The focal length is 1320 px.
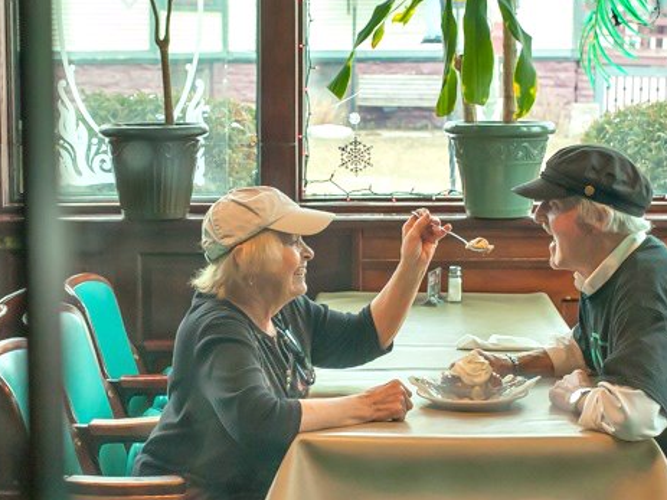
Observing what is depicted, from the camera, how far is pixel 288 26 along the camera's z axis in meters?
3.88

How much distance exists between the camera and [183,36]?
4.02 meters

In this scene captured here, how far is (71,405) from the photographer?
2.51 metres

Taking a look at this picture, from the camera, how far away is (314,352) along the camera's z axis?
9.05ft

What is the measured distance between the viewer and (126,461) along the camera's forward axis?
281 centimetres

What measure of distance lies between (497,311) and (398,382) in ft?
3.46

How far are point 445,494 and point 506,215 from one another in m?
1.58

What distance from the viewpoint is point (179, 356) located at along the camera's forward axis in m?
2.35

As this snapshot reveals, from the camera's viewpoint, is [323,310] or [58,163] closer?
[58,163]

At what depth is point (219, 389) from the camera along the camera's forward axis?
2.27m

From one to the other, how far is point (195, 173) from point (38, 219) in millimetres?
3487

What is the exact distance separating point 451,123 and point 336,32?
19.1 inches

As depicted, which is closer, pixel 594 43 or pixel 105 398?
pixel 105 398

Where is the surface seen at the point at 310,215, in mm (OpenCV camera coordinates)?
(-44, -66, 2519)

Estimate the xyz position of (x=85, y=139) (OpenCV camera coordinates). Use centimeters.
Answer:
(-76, -34, 409)

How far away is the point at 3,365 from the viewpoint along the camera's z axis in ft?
7.05

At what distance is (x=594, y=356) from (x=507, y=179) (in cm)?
117

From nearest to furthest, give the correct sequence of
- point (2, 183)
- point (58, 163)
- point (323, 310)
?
point (58, 163), point (323, 310), point (2, 183)

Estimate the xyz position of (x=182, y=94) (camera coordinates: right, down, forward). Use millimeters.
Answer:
(-456, -470, 4011)

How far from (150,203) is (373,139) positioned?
738 millimetres

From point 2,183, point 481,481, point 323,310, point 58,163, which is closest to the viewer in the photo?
point 58,163

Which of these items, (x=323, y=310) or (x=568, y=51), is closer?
(x=323, y=310)

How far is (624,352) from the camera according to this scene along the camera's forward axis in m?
2.26
